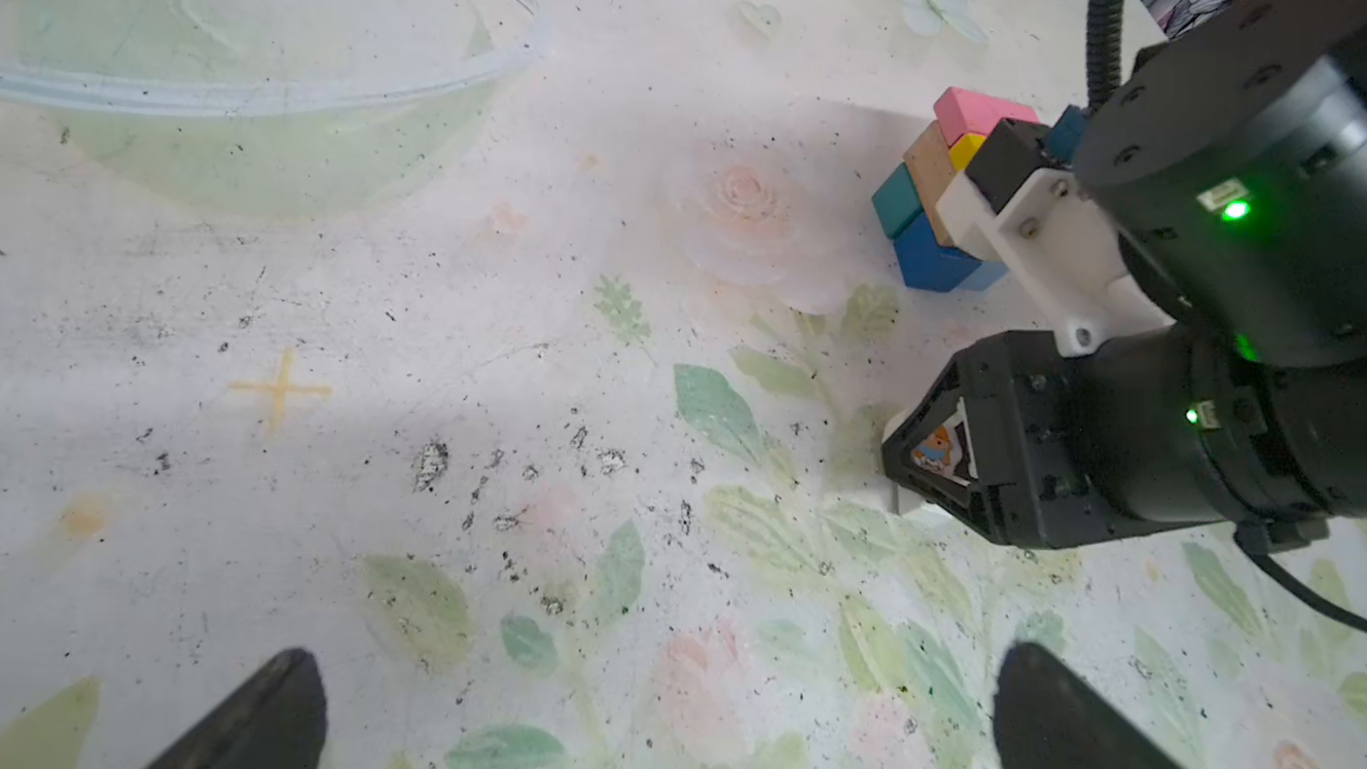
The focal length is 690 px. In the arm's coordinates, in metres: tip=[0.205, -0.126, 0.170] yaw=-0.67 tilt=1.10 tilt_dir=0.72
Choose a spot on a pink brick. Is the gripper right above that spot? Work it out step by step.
Pink brick: at (967, 110)
Going straight down, the gripper lands at: (487, 760)
Offset right in the image ≈ 0.201 m
Offset up in the image ≈ 0.270 m
Image right, in the arm's axes = (cos(yaw), sin(yaw)) = (cos(-0.67), sin(-0.67)) = (0.784, -0.621)
Image up, in the arm's axes = (-sin(yaw), cos(yaw)) = (0.621, 0.784)
Move = offset right * image right + offset up * image up = 0.201 * (0.784, -0.621) + 0.270 * (0.621, 0.784) = (0.325, 0.087) m
New position = tip + move = (0.205, -0.126) + (0.325, 0.087) = (0.530, -0.039) m
Distance to move = sqrt(0.325^2 + 0.087^2) = 0.336 m
Lined up (within 0.02 m)? 0.336 >= 0.02, so no
